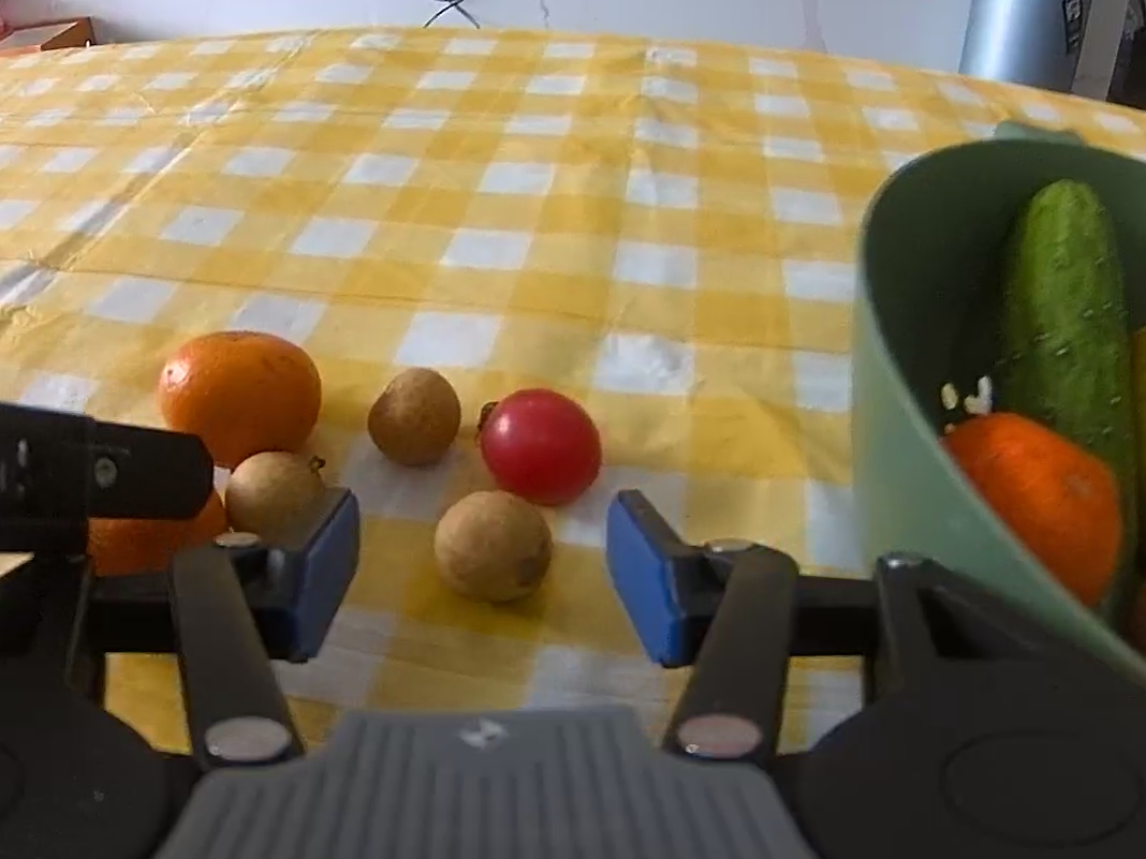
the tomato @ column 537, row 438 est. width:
1 inch
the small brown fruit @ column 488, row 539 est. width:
1 inch
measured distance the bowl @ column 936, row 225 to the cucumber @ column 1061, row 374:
2 inches
